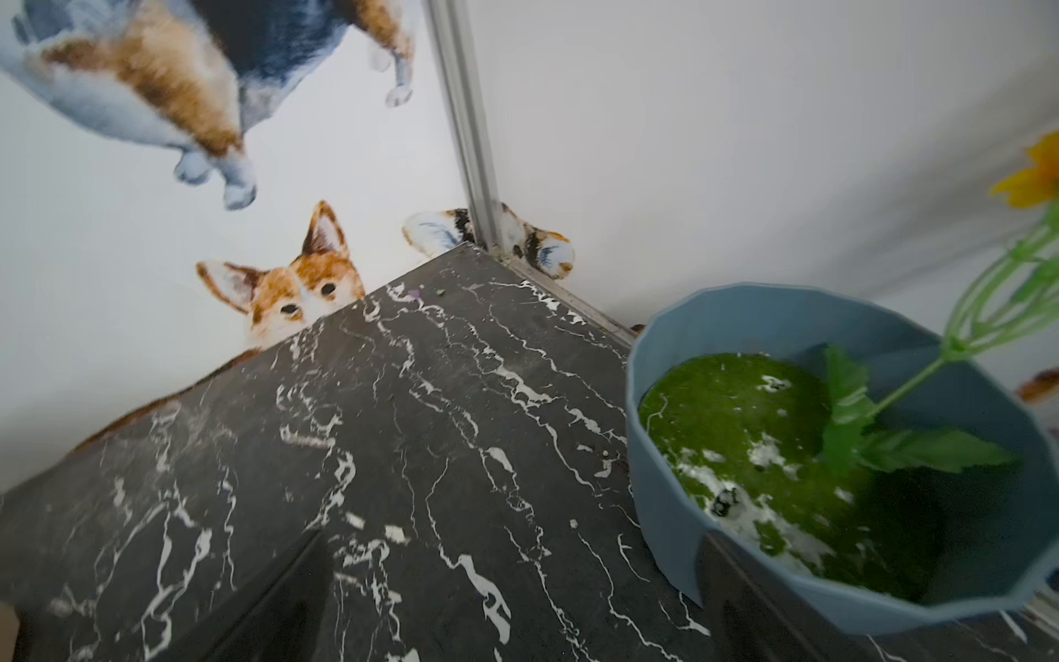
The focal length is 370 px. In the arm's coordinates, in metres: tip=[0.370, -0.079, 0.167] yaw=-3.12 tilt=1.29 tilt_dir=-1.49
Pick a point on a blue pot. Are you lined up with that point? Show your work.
Blue pot: at (676, 503)
Going straight down, the gripper lands at: (568, 660)
Error right in the picture ~ 0.051 m
Error up in the picture ~ 0.024 m
Picture right, in the arm's axes = (cos(yaw), sin(yaw)) = (cos(-3.12), sin(-3.12)) = (-1.000, -0.022)
Picture up, in the arm's axes = (-sin(yaw), cos(yaw)) = (0.022, -1.000)
Move = error right * picture right + error up * picture up = 0.051 * (-1.000, -0.022) + 0.024 * (0.022, -1.000) = (-0.050, -0.025) m
Target = tip + move = (0.370, -0.079) + (-0.050, -0.025) = (0.320, -0.104) m
Distance to move = sqrt((-0.050)**2 + (-0.025)**2) = 0.056 m
Lined up (within 0.02 m)? 0.056 >= 0.02, so no
